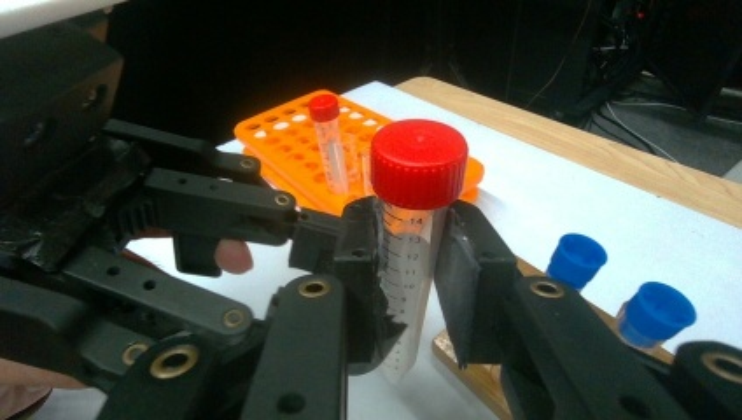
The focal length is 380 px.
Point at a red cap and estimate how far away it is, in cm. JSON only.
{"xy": [419, 147], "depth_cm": 7.0}
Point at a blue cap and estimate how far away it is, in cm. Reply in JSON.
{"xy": [578, 258], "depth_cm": 13.4}
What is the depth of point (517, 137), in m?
0.459
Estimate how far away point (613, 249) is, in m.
0.291
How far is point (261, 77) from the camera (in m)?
1.128
